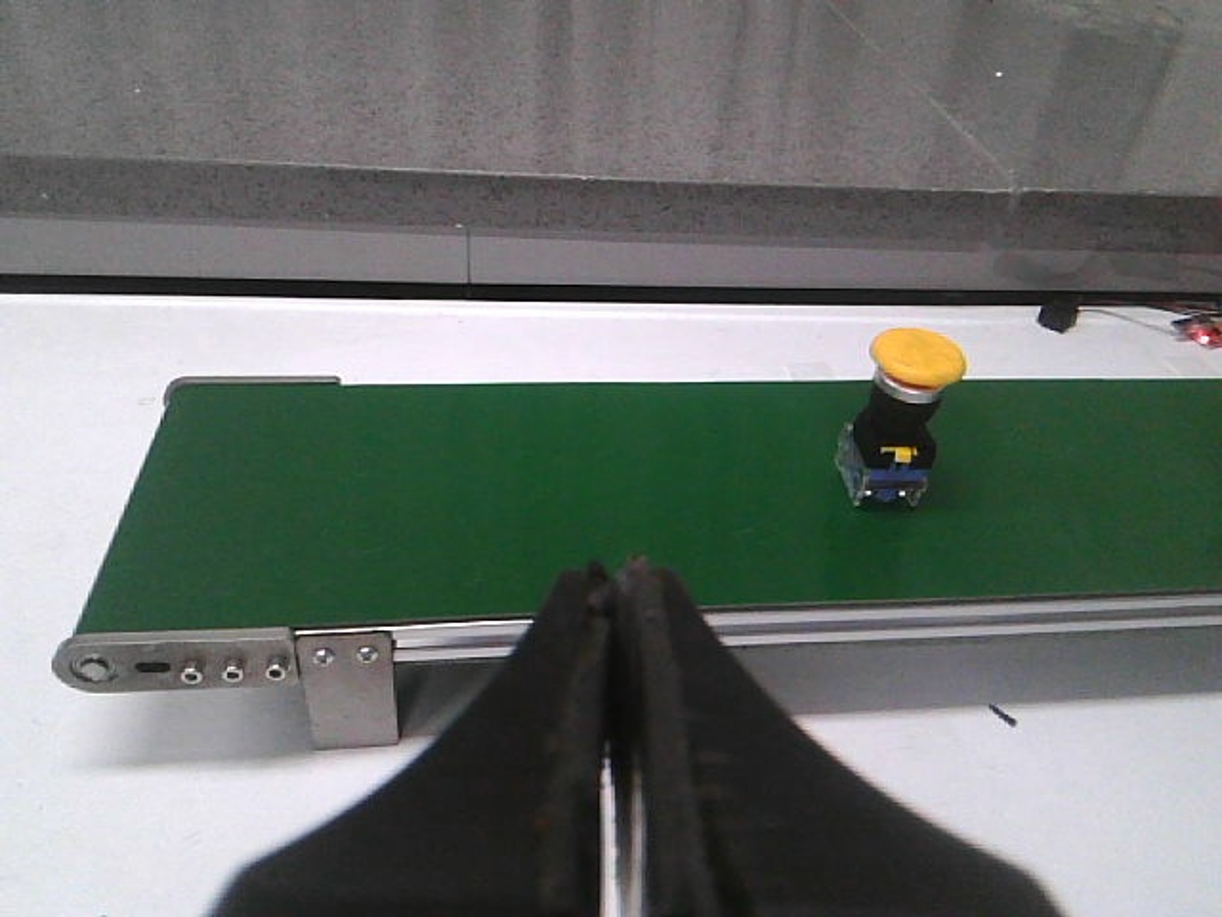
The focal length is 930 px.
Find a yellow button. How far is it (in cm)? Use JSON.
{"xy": [919, 358], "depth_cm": 38.3}
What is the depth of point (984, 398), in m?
0.488
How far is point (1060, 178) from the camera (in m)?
0.668
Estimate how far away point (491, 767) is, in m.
0.072
